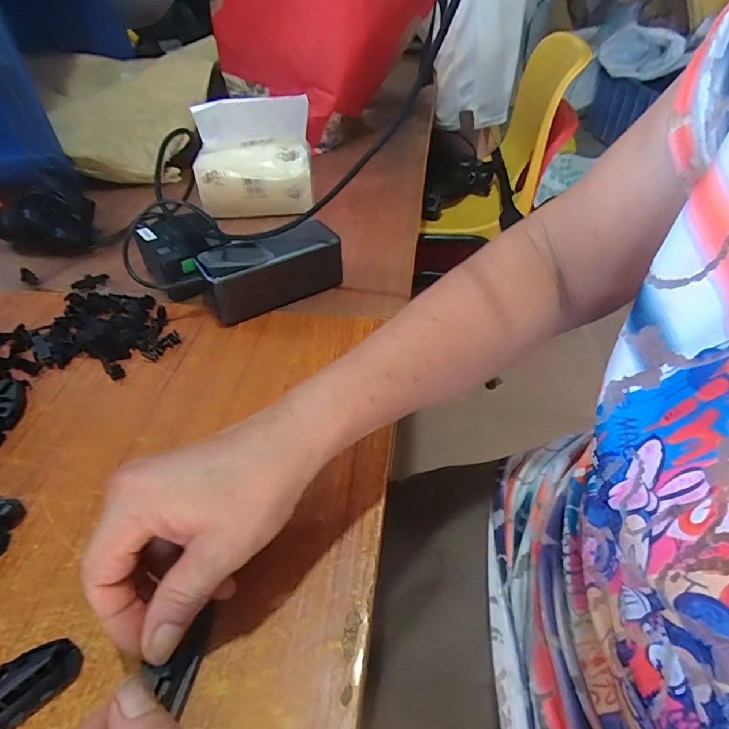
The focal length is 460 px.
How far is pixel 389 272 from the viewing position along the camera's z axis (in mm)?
485

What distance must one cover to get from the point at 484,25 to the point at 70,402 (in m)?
1.160

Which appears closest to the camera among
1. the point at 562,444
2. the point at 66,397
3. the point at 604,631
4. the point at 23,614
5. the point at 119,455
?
the point at 604,631

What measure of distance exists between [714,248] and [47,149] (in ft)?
2.387

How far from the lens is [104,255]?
522 millimetres

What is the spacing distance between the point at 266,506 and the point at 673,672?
0.627ft

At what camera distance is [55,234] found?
1.666ft

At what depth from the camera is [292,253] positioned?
0.419 meters

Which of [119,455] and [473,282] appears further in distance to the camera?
[119,455]

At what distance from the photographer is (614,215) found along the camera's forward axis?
0.845 ft

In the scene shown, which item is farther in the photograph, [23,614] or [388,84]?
[388,84]

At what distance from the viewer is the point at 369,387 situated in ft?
0.805

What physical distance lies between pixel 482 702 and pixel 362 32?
792 mm

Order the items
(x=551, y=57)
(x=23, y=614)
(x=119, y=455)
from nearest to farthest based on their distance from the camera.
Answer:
1. (x=23, y=614)
2. (x=119, y=455)
3. (x=551, y=57)

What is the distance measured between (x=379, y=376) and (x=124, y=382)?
24.3cm

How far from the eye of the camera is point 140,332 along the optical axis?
406 millimetres

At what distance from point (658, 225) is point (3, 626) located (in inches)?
16.11

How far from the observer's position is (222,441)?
0.222m

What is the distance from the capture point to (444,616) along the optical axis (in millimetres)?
359

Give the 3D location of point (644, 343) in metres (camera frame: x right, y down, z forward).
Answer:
(0.131, -0.010, 0.217)

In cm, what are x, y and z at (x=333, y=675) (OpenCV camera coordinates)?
(-1.6, 15.6, 23.4)

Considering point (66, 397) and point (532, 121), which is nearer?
point (66, 397)

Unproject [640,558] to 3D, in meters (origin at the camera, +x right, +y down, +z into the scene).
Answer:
(0.111, 0.078, 0.188)
